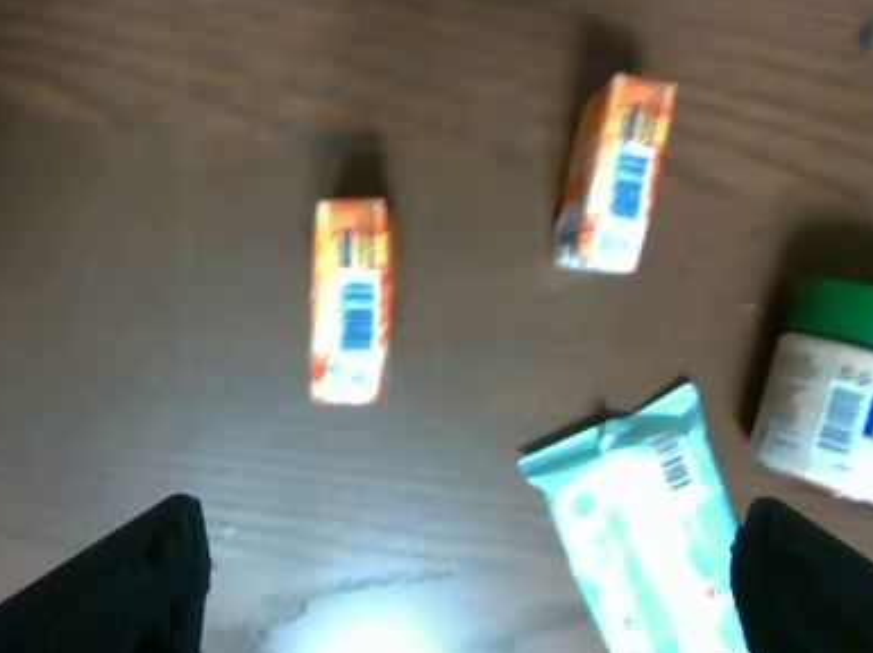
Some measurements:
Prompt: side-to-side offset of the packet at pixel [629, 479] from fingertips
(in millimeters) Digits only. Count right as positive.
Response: +71

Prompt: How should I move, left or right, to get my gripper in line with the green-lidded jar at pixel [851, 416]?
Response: right

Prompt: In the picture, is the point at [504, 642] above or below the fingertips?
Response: below

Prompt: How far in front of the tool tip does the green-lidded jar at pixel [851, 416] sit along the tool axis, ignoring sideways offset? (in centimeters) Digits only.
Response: 16.2

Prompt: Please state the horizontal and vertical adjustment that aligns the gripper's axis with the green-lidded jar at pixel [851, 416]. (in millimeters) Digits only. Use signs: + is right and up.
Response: (+150, -101)

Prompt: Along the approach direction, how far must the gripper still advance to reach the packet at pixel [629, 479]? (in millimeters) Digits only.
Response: 176

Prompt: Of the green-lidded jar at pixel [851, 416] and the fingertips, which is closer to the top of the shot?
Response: the green-lidded jar at pixel [851, 416]

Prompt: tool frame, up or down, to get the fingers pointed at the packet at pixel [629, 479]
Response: down

